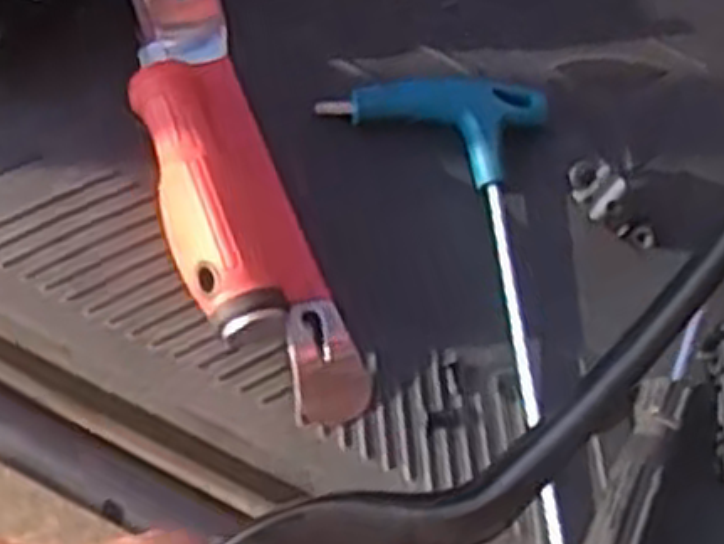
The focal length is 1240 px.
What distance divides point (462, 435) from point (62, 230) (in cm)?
17.0

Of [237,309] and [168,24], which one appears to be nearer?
[237,309]

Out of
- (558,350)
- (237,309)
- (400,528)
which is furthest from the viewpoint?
(558,350)

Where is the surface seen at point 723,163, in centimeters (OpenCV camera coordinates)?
(15.5, -4.6, 52.3)

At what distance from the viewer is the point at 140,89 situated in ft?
1.574

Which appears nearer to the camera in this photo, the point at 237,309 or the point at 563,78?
the point at 237,309

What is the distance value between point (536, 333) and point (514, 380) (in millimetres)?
24

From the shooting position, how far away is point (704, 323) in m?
0.481

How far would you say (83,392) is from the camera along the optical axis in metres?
0.468

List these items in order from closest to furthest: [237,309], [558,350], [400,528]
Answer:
1. [400,528]
2. [237,309]
3. [558,350]

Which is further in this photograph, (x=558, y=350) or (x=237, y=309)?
(x=558, y=350)

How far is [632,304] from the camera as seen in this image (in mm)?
498

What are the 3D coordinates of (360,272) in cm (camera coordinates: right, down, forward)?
(-0.1, 0.0, 48.3)

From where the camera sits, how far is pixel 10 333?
46.9cm

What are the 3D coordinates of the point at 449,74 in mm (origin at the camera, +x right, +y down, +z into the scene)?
(37, -84, 526)

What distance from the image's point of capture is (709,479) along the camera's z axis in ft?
1.549

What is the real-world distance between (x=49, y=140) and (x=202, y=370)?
0.110m

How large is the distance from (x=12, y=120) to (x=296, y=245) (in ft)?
0.404

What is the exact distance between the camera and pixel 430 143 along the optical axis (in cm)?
50.9

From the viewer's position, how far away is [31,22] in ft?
1.643

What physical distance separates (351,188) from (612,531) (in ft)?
0.546

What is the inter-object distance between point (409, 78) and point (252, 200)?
94 mm

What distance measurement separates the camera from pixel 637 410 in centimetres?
46.2
